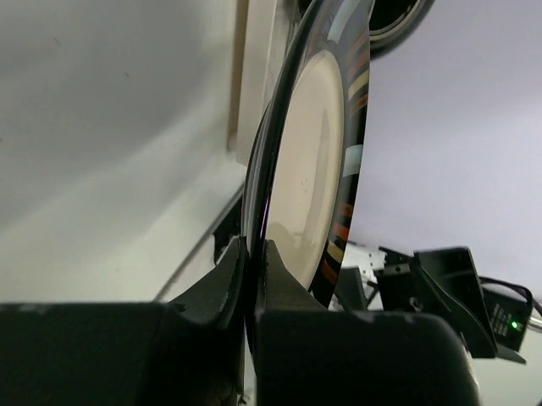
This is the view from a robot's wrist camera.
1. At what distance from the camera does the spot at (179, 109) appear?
33.5 centimeters
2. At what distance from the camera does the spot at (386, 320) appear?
3.3 centimeters
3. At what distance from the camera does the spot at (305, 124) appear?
20.4 centimeters
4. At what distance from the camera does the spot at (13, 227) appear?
19.8 centimeters
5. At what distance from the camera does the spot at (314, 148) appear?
22.3 centimeters
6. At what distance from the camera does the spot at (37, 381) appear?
2.9 centimeters
